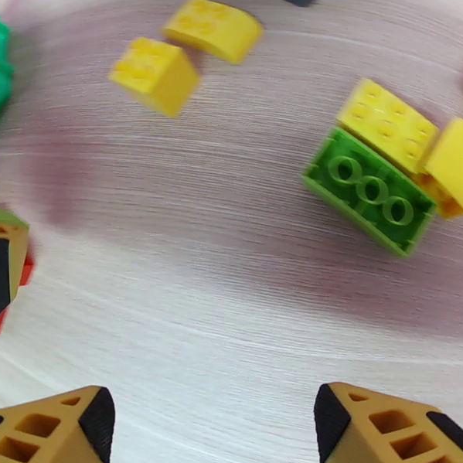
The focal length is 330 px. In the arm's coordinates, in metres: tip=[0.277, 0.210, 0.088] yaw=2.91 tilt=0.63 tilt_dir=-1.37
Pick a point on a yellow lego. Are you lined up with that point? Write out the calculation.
Yellow lego: pixel (386, 122)
Spot straight below the gripper: (258, 345)
Gap right in the picture ≈ 0.071 m
Gap up in the picture ≈ 0.111 m
Picture right, in the arm's axes = (cos(yaw), sin(yaw)) = (cos(2.91), sin(2.91)) = (-0.973, 0.230)
Picture up, in the arm's axes = (-sin(yaw), cos(yaw)) = (-0.230, -0.973)
Move = gap right × picture right + gap up × picture up = 0.071 × (-0.973, 0.230) + 0.111 × (-0.230, -0.973) = (-0.095, -0.092) m
New position = tip + move = (0.277, 0.210) + (-0.095, -0.092) = (0.182, 0.118) m
Distance to move = √((-0.095)² + (-0.092)²) = 0.132 m
Lined up (within 0.02 m)? 0.132 ≥ 0.02, so no
